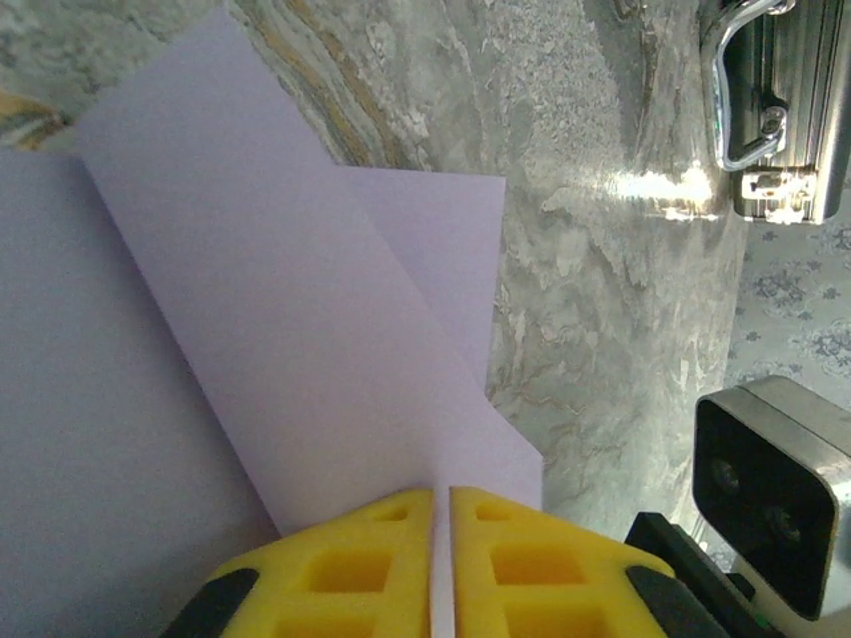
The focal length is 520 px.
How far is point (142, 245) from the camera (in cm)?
5.7
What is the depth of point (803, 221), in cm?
36.6
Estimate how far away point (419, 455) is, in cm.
9.3
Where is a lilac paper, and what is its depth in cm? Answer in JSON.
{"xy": [341, 391], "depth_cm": 7.9}
